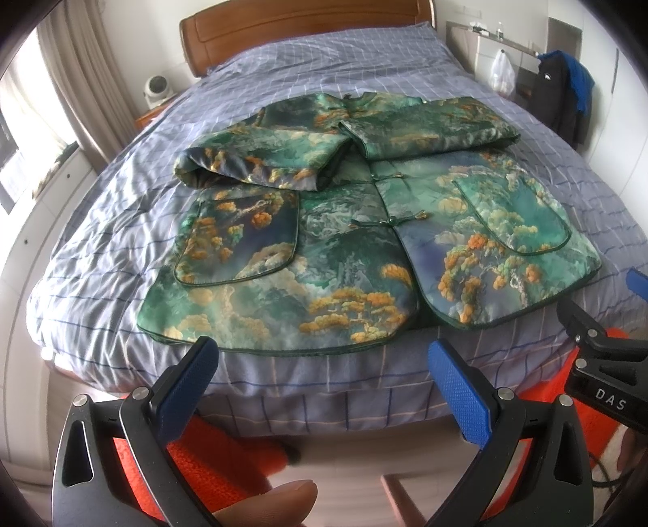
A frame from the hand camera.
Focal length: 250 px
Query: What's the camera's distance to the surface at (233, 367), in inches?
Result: 8.8 inches
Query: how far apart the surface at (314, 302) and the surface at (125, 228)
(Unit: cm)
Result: 43.2 centimeters
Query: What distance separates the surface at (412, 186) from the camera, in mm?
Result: 298 millimeters
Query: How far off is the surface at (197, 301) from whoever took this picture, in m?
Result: 0.219 meters
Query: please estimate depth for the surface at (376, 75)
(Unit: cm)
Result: 71.5 centimeters
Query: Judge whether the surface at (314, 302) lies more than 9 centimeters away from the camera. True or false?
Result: true
